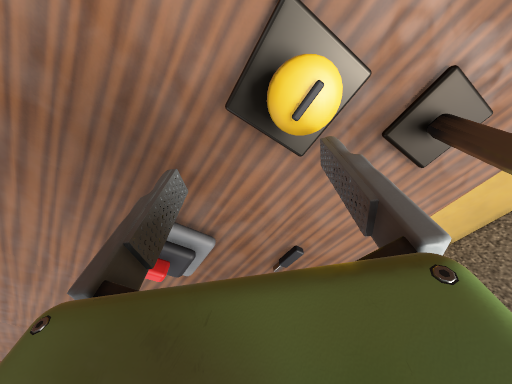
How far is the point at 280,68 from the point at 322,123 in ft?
0.155

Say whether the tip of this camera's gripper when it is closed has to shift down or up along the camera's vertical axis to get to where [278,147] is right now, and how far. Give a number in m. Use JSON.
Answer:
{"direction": "up", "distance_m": 0.027}

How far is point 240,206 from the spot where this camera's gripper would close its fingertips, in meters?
0.106

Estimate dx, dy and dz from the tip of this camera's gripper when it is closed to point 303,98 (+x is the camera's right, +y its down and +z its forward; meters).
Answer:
(0.037, -0.044, -0.015)

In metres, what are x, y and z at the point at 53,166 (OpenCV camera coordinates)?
(-0.216, -0.027, 0.207)

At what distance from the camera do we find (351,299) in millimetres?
39

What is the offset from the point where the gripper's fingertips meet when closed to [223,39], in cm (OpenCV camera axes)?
(-1.9, -9.7, 0.2)

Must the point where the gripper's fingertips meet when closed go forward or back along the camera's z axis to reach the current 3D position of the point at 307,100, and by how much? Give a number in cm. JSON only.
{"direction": "back", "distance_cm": 1.8}

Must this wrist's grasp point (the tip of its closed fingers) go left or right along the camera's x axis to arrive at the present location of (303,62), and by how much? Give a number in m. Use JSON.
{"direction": "right", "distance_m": 0.035}

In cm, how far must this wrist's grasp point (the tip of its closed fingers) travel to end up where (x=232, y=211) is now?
11.5

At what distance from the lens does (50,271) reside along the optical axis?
0.318 m

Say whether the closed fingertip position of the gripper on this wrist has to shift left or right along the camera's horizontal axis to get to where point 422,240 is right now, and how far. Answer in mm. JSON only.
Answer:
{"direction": "right", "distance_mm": 55}

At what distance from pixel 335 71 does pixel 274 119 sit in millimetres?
48

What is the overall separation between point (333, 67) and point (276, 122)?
4.8cm

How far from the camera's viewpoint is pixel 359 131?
0.625ft

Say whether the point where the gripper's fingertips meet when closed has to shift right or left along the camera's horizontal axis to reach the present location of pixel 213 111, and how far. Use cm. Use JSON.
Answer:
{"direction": "left", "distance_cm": 3.4}

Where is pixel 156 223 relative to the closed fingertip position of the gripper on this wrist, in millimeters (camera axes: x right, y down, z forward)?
(-51, 36, -35)

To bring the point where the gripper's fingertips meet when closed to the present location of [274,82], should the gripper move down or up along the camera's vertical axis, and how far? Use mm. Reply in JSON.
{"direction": "up", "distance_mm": 53}

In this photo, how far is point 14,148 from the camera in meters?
0.194

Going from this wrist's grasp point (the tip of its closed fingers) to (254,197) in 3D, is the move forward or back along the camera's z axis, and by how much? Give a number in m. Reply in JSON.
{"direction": "forward", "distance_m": 0.091}
